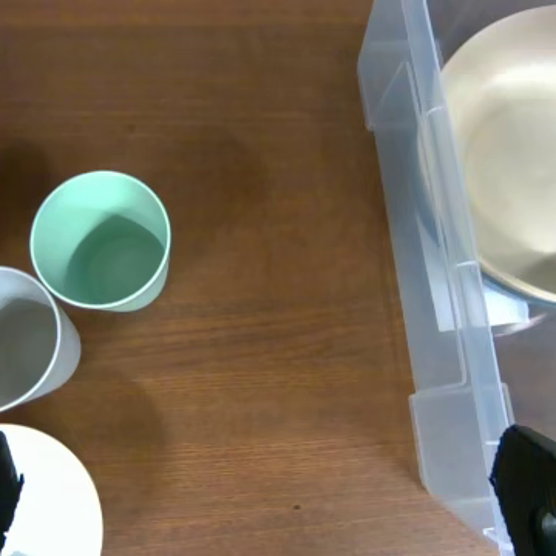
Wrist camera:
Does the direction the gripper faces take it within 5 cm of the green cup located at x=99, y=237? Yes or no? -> no
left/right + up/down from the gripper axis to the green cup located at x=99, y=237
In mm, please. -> Move 112 mm left and 54 mm down.
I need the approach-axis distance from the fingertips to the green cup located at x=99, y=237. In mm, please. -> Something like 253 mm.
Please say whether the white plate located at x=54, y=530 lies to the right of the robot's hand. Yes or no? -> no
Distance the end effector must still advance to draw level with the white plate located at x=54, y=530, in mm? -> Looks like 136 mm.
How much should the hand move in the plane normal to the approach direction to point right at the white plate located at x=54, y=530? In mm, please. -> Shift 127 mm left and 201 mm down.
